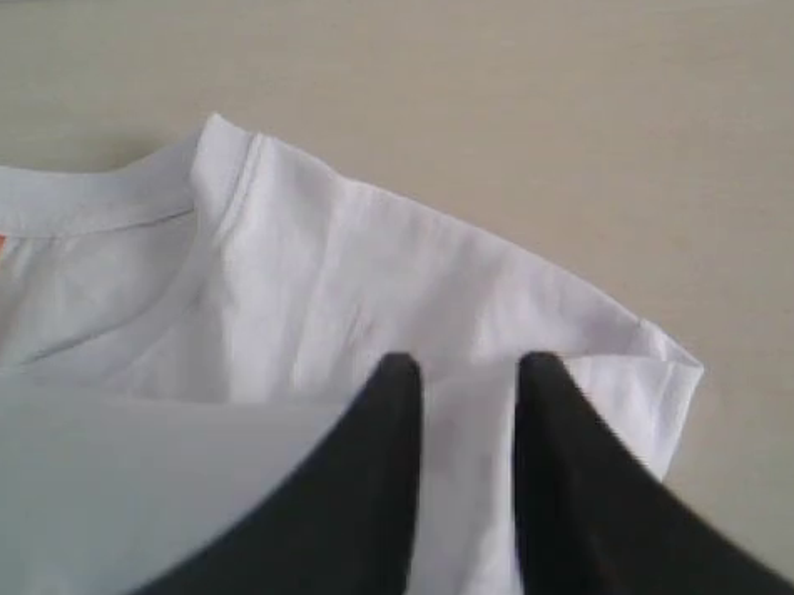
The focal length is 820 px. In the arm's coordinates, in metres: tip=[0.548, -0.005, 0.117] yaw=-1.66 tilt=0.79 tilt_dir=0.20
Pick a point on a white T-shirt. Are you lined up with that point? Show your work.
White T-shirt: pixel (191, 284)
Going straight down, the gripper lands at: (581, 472)
Error right in the picture: about -0.123 m
Error up in the picture: about 0.058 m
Picture right, in the arm's axes = (cos(yaw), sin(yaw)) = (cos(-1.66), sin(-1.66)) = (-0.089, -0.996)
Picture up, in the arm's axes = (-sin(yaw), cos(yaw)) = (0.996, -0.089)
Move = error right * picture right + error up * picture up = -0.123 * (-0.089, -0.996) + 0.058 * (0.996, -0.089) = (0.069, 0.117) m
Goal = tip + move = (0.548, -0.005) + (0.069, 0.117) = (0.617, 0.112) m
Distance to move = sqrt(0.069^2 + 0.117^2) = 0.136 m
Lined up (within 0.02 m)? 0.136 >= 0.02, so no
